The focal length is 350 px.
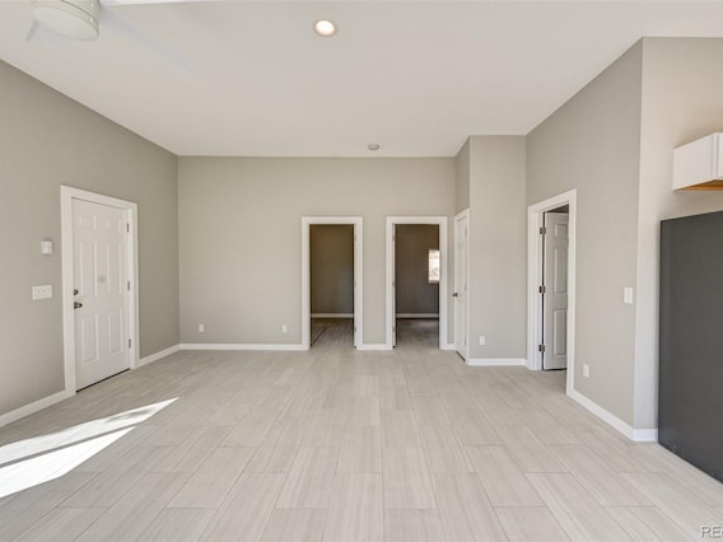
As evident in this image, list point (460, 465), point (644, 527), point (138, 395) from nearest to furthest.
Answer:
1. point (644, 527)
2. point (460, 465)
3. point (138, 395)

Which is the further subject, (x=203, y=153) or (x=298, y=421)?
(x=203, y=153)

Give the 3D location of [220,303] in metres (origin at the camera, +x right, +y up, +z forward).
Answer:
(-2.23, -0.52, 5.63)

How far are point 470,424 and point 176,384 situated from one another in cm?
324

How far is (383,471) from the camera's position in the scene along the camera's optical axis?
227 centimetres

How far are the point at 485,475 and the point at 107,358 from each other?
14.2 feet

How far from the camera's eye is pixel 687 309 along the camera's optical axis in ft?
7.50

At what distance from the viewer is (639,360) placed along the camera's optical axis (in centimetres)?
258

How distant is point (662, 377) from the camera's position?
250cm

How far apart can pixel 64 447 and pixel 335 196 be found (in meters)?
4.23

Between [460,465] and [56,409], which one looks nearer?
[460,465]

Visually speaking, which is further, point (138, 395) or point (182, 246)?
point (182, 246)

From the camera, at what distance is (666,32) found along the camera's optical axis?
2440 millimetres

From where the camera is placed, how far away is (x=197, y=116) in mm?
4094

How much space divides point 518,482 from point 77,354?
14.3 feet

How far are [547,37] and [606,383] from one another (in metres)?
2.84

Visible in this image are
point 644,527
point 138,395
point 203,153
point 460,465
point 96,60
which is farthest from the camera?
point 203,153

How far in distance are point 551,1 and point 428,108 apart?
164 cm

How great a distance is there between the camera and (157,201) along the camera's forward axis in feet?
16.9

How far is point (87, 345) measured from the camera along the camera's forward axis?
3962 millimetres

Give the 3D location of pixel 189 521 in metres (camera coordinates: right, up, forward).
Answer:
(-0.91, -1.32, 1.87)

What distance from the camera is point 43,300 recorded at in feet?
11.2

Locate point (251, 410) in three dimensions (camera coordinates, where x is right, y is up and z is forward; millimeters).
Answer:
(-1022, -1309, 3298)
